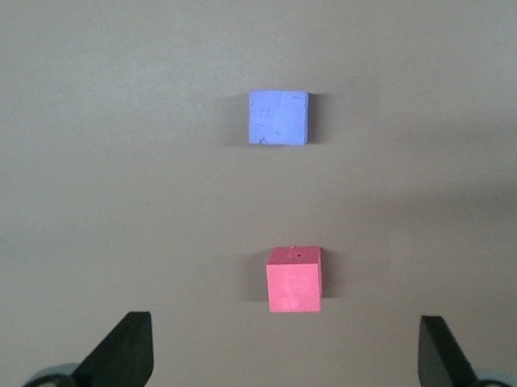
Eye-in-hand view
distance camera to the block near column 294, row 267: 519 mm
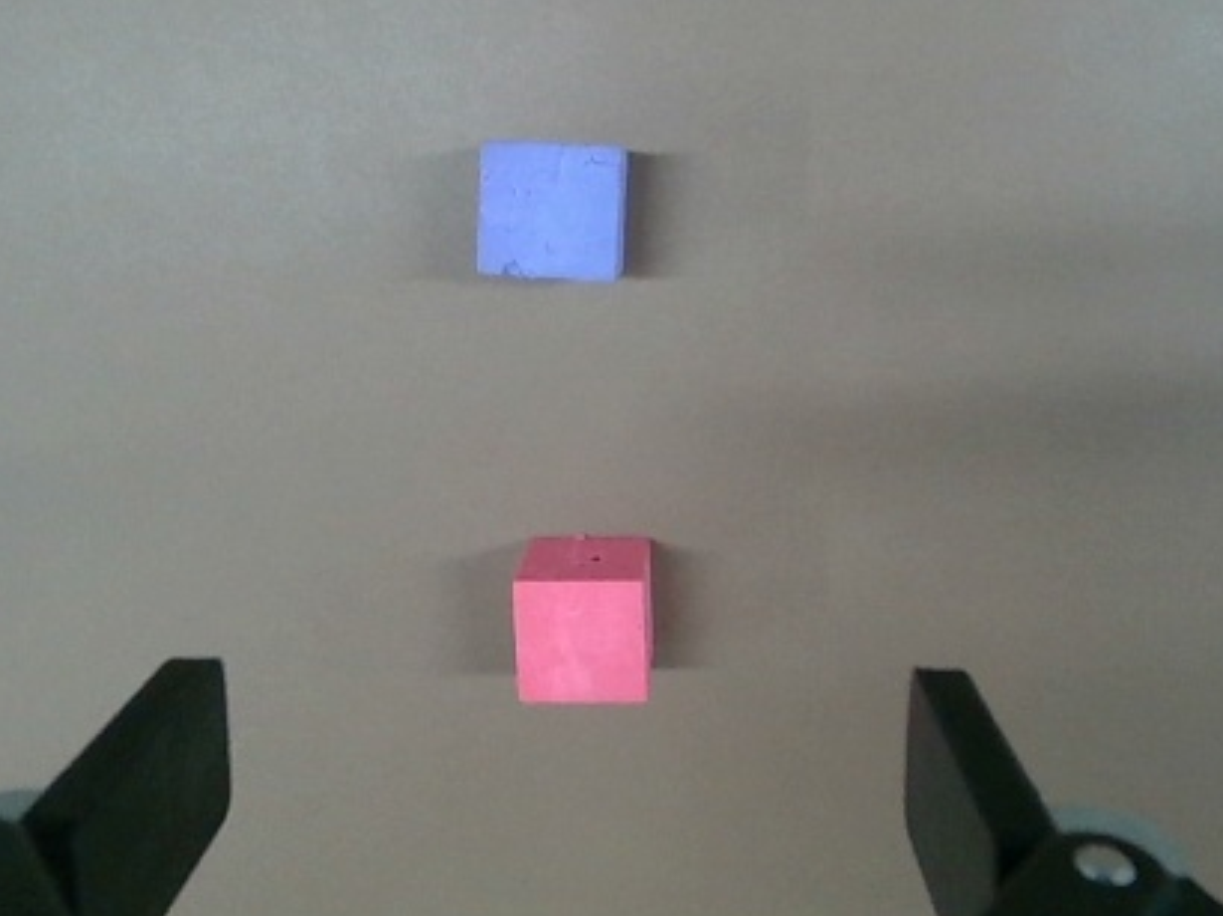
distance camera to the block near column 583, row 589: 524 mm
